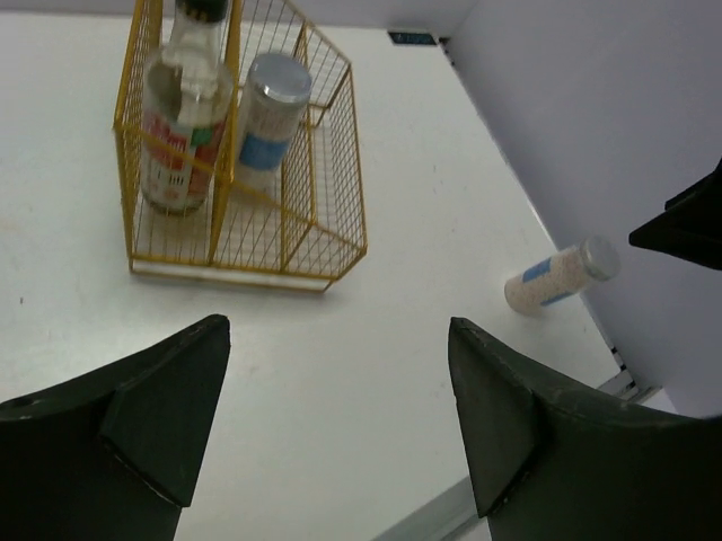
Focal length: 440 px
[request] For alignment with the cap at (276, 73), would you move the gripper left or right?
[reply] left
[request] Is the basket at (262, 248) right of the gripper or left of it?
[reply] left
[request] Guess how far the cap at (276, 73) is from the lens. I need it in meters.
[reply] 0.394
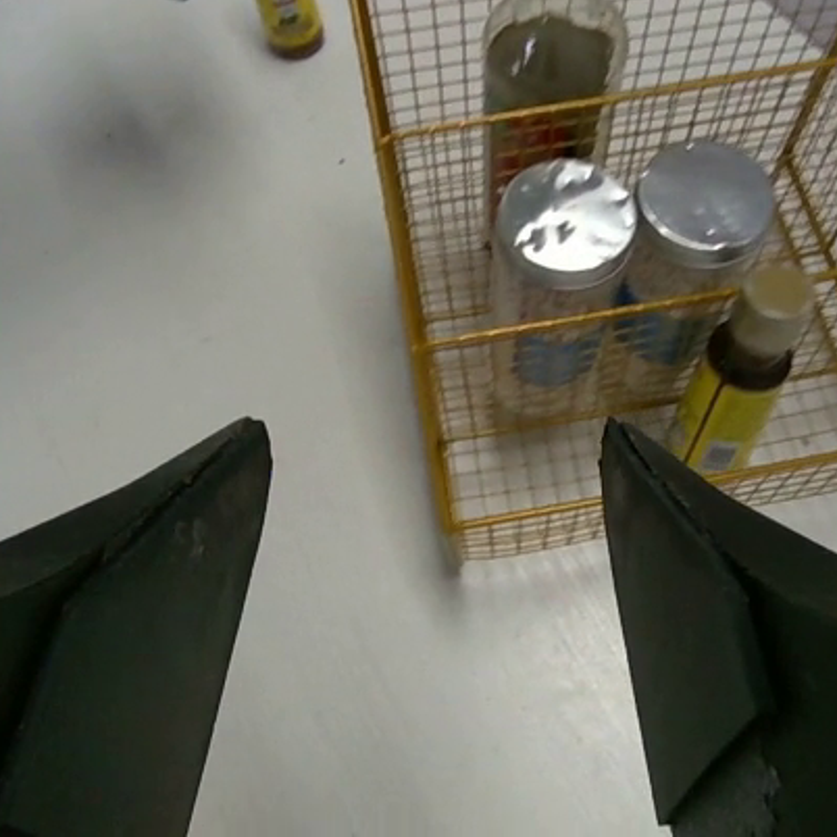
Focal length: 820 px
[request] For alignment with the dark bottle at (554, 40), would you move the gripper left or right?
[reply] right
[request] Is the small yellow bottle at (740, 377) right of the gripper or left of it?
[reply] right
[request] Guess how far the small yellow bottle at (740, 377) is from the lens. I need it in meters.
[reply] 0.346
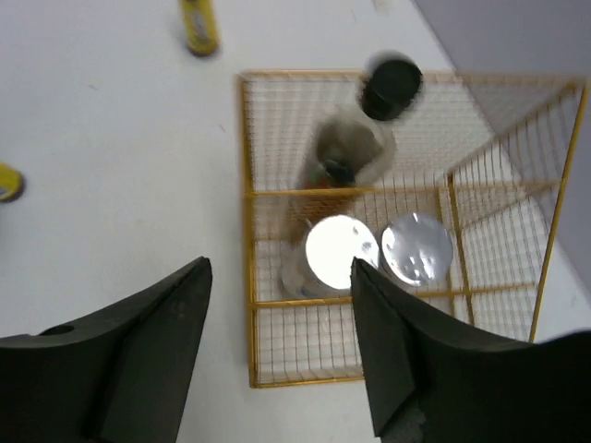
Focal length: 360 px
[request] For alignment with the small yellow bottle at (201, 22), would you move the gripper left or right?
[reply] left
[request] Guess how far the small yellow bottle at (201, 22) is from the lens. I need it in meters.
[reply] 0.441
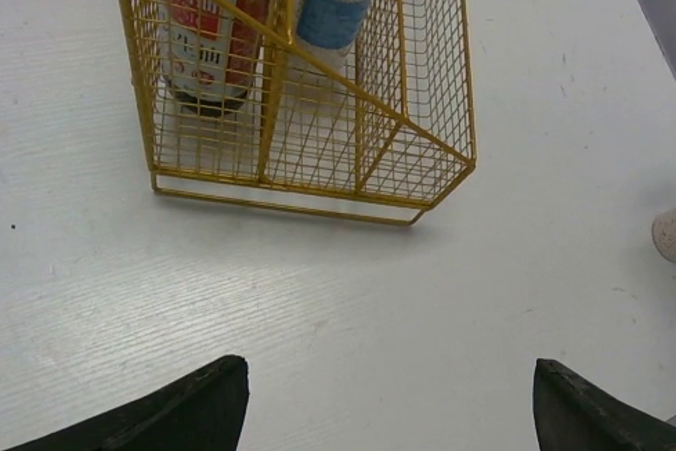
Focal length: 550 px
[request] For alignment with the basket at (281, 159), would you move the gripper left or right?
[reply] left
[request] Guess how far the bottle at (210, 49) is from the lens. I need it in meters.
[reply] 0.329
